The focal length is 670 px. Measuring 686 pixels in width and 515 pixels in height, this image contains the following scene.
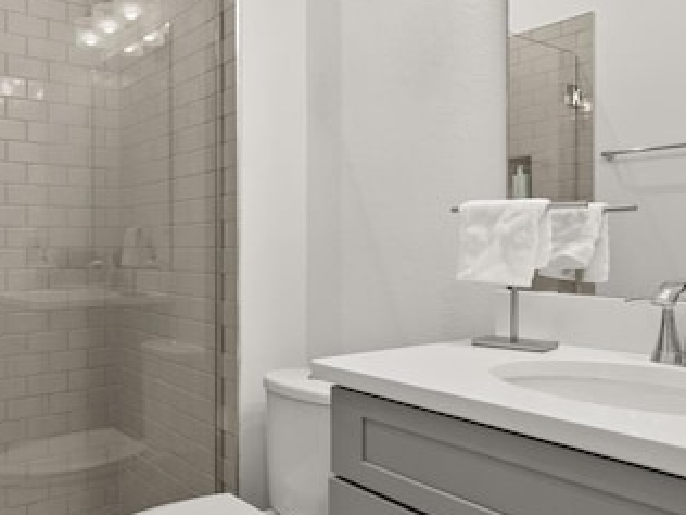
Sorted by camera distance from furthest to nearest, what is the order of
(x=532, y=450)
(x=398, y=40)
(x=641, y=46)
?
(x=398, y=40), (x=641, y=46), (x=532, y=450)

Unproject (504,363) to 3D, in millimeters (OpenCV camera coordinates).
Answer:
(298, 200, 1311)

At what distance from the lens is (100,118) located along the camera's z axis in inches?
78.7

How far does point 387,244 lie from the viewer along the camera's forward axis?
1.89 metres

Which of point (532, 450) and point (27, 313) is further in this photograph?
point (27, 313)

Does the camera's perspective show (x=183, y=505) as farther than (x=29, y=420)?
No

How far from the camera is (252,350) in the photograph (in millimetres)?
1960

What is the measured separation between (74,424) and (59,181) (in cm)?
77

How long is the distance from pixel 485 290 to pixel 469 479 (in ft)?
2.77

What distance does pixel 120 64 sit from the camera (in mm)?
2018

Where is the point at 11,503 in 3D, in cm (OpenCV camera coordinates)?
(-98, 73, 189)

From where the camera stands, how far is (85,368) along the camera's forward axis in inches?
80.1

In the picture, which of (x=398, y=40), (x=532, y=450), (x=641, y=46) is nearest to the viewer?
(x=532, y=450)

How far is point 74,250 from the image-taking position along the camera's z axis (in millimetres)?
1977

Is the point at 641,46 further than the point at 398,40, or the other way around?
the point at 398,40

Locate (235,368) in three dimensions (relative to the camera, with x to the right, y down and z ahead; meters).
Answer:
(-0.33, 0.33, 1.97)

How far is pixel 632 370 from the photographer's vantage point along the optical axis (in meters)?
1.27

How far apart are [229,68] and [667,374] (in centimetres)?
142

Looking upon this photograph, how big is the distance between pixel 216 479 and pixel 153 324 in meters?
0.51

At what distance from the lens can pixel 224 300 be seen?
2.01 m

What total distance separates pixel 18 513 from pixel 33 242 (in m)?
0.81

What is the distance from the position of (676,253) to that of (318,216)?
0.94m

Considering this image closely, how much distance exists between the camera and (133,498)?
81.1 inches
